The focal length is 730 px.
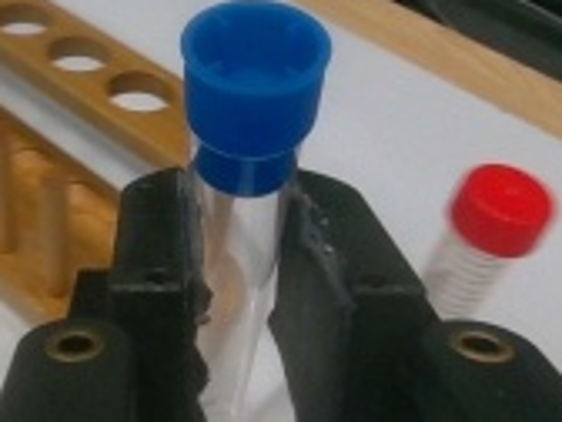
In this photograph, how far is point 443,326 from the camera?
0.252 ft

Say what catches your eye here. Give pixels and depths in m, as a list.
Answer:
- blue cap [252, 95]: 0.063 m

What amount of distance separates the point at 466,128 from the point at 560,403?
1.187 ft

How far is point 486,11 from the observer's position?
6.313ft

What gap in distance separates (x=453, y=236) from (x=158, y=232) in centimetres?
10.8

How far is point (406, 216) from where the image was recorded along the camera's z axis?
0.353 meters

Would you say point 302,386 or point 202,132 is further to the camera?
point 302,386

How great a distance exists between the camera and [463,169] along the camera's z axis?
38.8 centimetres

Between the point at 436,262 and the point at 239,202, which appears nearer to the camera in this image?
the point at 239,202

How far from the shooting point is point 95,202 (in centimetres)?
29.6

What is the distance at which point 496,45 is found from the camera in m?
1.806

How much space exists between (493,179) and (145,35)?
0.961 feet

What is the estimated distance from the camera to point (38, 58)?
0.789 feet

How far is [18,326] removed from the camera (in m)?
0.261

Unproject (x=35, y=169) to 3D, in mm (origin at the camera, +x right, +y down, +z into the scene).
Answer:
(-106, -18, 302)

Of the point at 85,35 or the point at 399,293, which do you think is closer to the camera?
the point at 399,293

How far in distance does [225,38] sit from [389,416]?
0.044 m

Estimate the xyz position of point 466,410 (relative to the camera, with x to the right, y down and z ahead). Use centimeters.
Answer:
(1.5, 1.7, 6.4)
